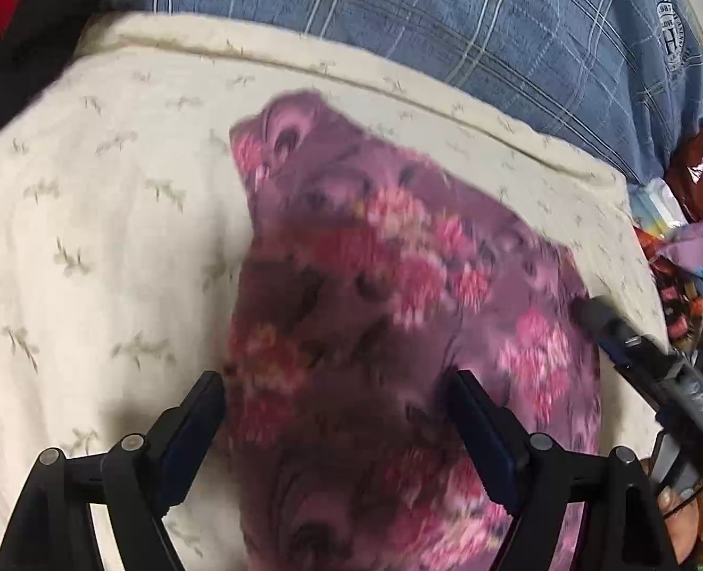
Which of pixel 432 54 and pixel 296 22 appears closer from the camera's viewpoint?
pixel 296 22

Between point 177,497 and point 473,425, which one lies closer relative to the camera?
point 177,497

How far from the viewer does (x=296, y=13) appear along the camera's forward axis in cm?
20.7

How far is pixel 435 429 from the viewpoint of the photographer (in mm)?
104

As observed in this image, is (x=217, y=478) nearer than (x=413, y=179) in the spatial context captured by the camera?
Yes

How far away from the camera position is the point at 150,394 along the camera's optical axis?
103mm

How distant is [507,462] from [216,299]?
120 mm

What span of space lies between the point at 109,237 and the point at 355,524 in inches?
5.93

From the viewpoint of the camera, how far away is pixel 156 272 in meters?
0.121

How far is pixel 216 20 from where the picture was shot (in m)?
0.190

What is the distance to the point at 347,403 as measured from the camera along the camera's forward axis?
3.83 inches

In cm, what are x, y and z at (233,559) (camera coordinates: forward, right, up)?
(9.2, -4.7, -11.2)

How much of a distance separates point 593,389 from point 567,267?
82 millimetres

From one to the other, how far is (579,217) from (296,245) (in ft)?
1.123

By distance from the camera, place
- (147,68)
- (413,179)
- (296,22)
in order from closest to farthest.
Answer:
(413,179) < (147,68) < (296,22)

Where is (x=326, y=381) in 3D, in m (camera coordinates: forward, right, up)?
(0.099, -0.008, -0.030)

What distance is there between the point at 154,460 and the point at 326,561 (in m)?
0.060

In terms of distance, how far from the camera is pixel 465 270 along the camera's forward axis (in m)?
0.137

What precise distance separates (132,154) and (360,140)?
12.2 cm

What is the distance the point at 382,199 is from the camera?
0.416 feet

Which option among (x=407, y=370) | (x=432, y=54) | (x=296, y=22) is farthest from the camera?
(x=432, y=54)

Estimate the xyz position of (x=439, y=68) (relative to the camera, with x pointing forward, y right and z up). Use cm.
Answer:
(27.2, 9.1, 22.0)

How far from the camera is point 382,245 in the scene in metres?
0.120
